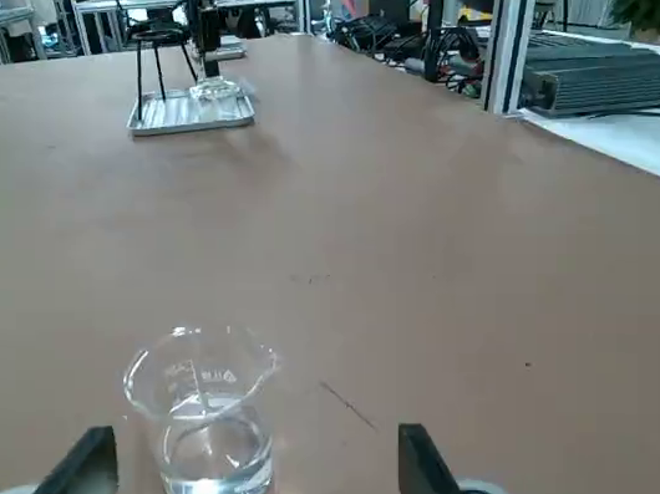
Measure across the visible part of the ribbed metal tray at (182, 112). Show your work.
True size ≈ 20.1 cm
Edge pixels: (130, 115), (250, 104)
Size in the image = √((250 − 130)² + (115 − 104)²) = 121 px
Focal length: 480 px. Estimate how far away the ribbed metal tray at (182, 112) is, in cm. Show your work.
Distance from the camera = focal length × true size ÷ size in the image = 480 × 20.1 ÷ 121 = 79.7 cm
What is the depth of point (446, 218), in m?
0.450
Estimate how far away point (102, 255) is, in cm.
42.6
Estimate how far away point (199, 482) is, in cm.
20.7
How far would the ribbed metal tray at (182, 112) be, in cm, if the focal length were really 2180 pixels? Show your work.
Distance from the camera = focal length × true size ÷ size in the image = 2180 × 20.1 ÷ 121 = 362.1 cm
